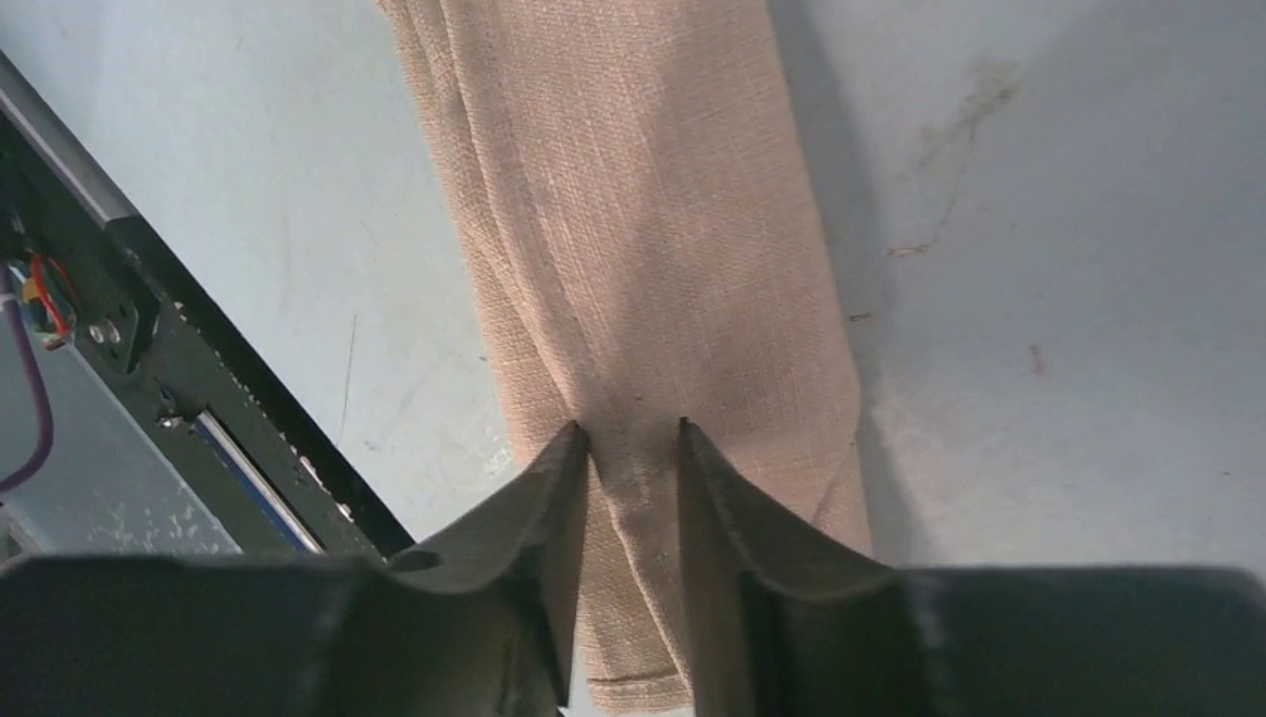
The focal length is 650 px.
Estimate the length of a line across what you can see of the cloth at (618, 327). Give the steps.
Actual size ~ 8.6 cm
Opposite edges: (491, 366), (829, 265)
Size in pixels = sqrt((829 - 491)**2 + (366 - 265)**2) = 353 px
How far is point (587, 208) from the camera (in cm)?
14.1
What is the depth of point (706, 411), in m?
0.15
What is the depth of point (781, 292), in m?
0.14
